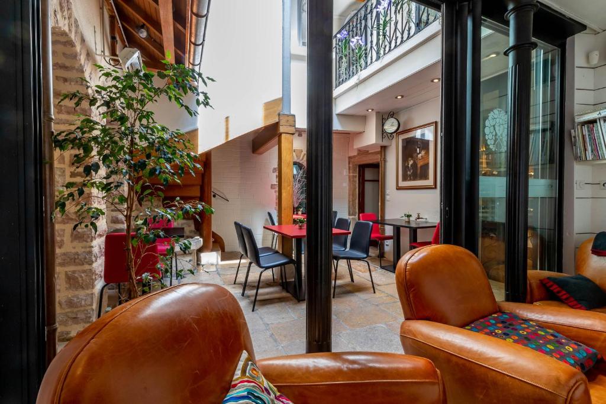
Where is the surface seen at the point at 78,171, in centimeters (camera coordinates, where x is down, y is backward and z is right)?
(-23, -225, -174)

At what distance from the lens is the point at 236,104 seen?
4.02 metres

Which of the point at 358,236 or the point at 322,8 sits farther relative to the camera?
the point at 358,236

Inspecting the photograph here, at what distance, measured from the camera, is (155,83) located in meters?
4.26

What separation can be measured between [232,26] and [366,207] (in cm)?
484

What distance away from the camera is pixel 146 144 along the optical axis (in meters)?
1.81

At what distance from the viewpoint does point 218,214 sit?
20.3 feet

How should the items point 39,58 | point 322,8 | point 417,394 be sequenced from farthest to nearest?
1. point 322,8
2. point 39,58
3. point 417,394

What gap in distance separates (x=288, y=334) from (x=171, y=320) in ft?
6.04

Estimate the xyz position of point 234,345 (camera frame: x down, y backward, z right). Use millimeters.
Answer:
(438, -889, -209)

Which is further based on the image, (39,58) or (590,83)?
(590,83)

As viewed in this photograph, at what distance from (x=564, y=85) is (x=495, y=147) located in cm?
103

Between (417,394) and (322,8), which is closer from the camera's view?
(417,394)

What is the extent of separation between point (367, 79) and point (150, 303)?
4.55m

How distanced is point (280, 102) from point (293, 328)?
9.38ft

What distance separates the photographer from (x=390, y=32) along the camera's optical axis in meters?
4.02

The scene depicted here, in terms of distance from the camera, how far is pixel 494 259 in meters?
2.33

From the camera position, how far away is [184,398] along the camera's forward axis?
70cm

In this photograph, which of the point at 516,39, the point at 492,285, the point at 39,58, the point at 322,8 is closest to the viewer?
the point at 39,58

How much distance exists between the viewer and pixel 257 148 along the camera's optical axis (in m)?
5.96

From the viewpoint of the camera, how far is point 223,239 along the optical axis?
6207 millimetres

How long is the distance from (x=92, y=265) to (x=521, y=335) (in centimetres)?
275

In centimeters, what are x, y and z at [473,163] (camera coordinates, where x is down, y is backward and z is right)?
(-27, -207, 121)
